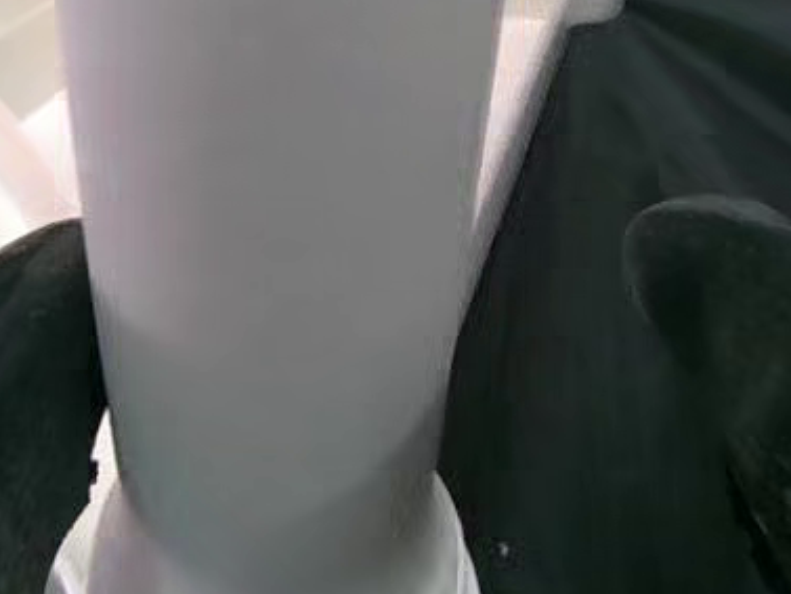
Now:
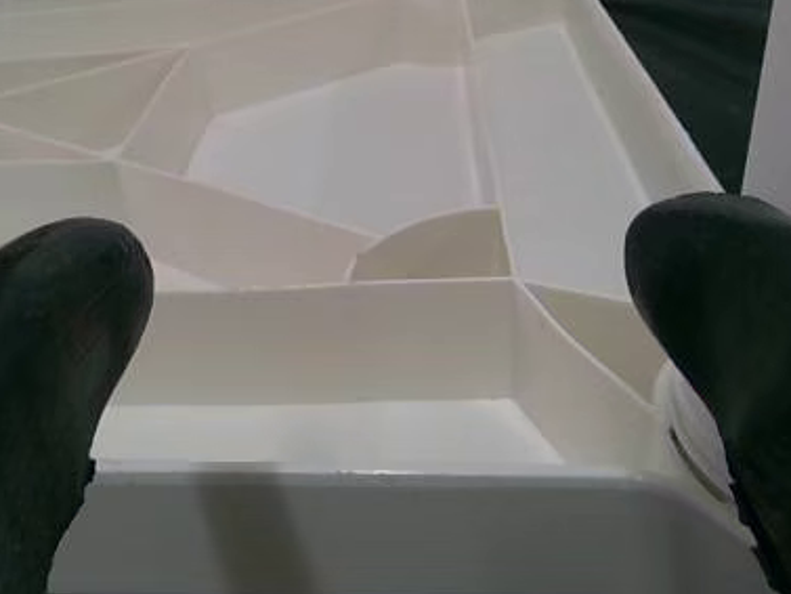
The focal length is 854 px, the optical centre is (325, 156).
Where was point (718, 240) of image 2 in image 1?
on the gripper
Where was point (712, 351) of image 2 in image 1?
on the gripper
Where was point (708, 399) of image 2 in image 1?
on the gripper
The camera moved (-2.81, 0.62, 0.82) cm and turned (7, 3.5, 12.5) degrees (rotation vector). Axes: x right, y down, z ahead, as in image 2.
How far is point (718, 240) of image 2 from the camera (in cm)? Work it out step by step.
Same point in image 1: it moves with the camera, so can't triangulate
Depth by eye ≈ 8.6 cm
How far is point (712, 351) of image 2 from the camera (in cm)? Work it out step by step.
Same point in image 1: it moves with the camera, so can't triangulate
Depth by eye ≈ 8.5 cm
